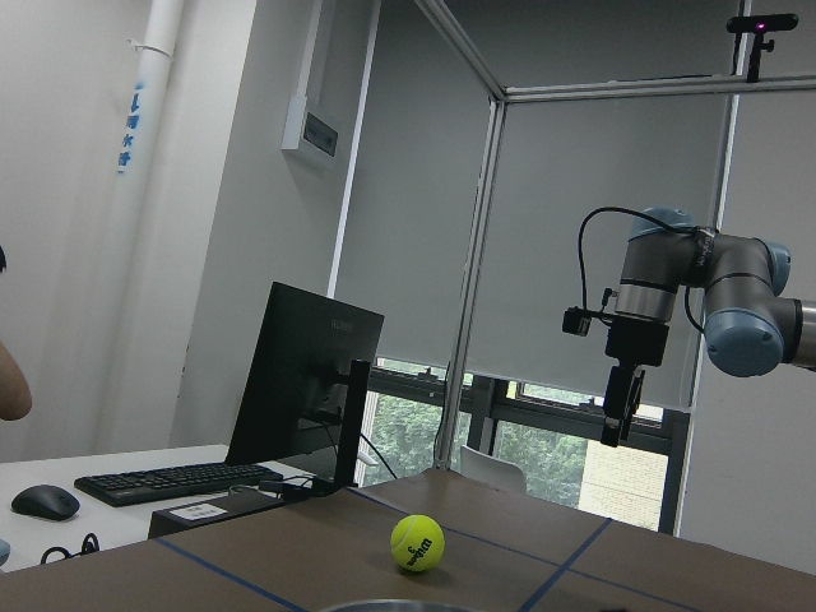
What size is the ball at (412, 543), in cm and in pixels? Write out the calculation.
Actual size: about 6.7 cm
Edge pixels: (390, 543), (444, 543)
Size in pixels = 444 - 390 = 54 px
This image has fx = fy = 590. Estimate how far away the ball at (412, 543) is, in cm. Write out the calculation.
Distance from the camera = focal length * actual size / size in pixels = 590 * 6.7 / 54 = 73.2 cm
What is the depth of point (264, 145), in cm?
246.9
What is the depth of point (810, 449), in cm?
202.5
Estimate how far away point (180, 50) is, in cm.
245.2
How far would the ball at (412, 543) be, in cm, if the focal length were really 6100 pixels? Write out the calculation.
Distance from the camera = focal length * actual size / size in pixels = 6100 * 6.7 / 54 = 756.9 cm
